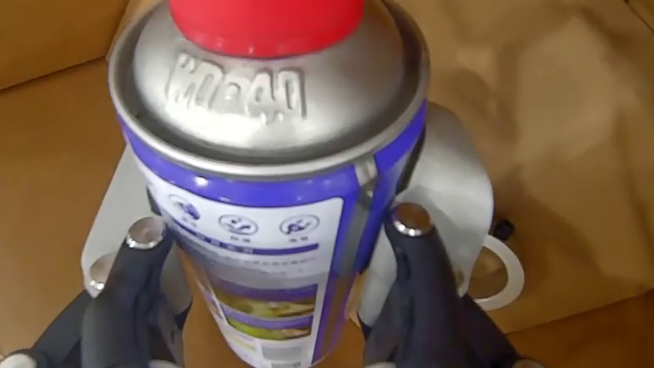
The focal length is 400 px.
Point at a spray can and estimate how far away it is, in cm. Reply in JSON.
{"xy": [269, 94], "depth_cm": 6.1}
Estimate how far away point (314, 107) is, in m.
0.061
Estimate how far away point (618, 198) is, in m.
0.154
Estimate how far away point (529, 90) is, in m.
0.155
